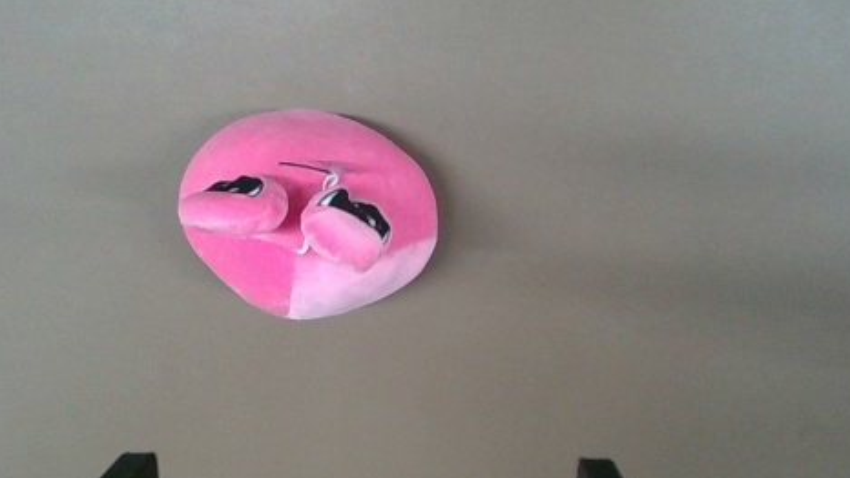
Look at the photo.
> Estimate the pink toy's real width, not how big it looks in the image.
6.5 inches
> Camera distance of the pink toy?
16.0 inches
